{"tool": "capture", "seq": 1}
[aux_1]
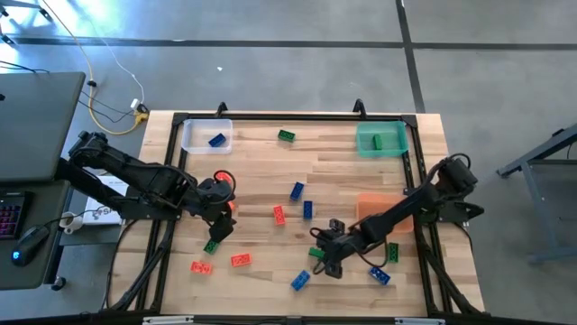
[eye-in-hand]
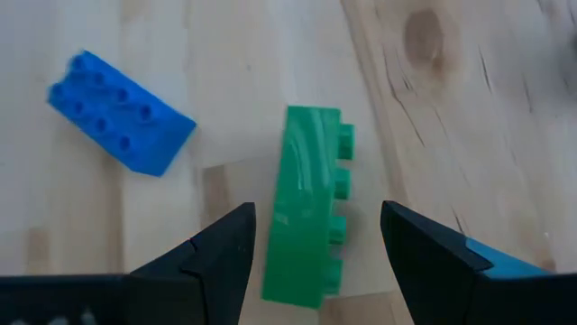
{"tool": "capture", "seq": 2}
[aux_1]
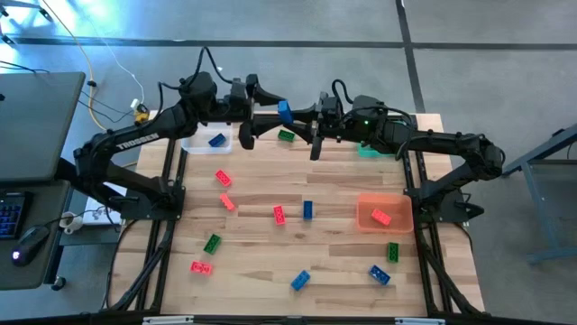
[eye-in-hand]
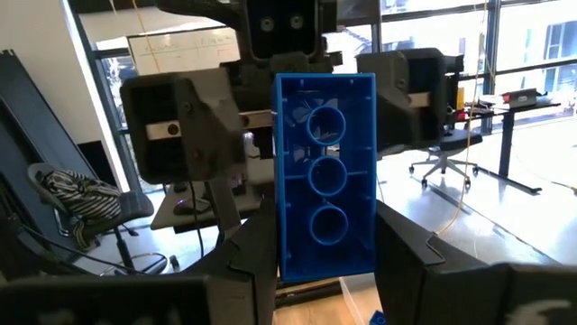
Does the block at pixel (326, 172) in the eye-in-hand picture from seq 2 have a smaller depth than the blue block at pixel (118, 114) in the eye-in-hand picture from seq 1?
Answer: yes
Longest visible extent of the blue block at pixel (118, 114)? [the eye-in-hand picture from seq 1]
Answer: 0.063 m
